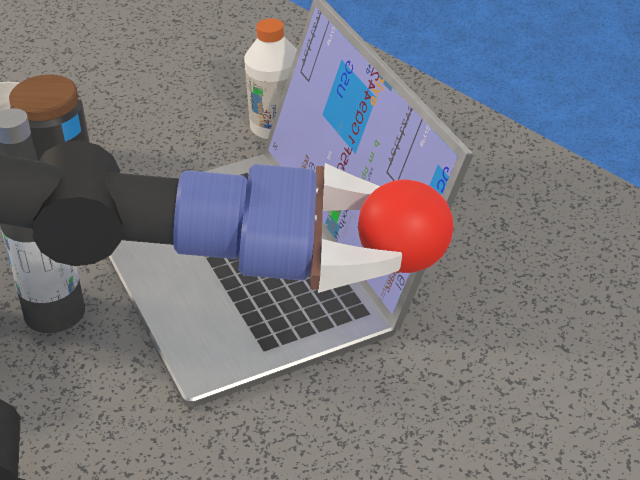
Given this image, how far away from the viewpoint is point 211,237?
2.852 ft

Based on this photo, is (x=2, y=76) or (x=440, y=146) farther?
(x=2, y=76)

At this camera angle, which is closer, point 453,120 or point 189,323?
point 189,323

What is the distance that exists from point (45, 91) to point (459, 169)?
501mm

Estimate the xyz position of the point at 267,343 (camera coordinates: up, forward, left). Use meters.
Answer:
(-0.097, 1.194, 0.049)

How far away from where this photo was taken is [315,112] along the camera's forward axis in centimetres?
133.1

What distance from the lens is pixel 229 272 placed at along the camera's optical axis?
1.273 meters

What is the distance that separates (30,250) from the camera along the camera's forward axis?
116.6 centimetres

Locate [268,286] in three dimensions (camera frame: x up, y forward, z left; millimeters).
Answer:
(-46, 1255, 51)

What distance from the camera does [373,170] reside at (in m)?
1.236

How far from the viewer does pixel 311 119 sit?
1.337 meters

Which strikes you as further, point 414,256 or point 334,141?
point 334,141

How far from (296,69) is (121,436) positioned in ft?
1.487

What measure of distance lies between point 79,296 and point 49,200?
39.6 cm

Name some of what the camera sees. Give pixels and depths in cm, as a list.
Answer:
- bottle (267, 74): 141.1 cm

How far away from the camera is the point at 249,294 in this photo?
124.9 centimetres

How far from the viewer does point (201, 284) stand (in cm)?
126.3

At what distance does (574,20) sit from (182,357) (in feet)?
6.966
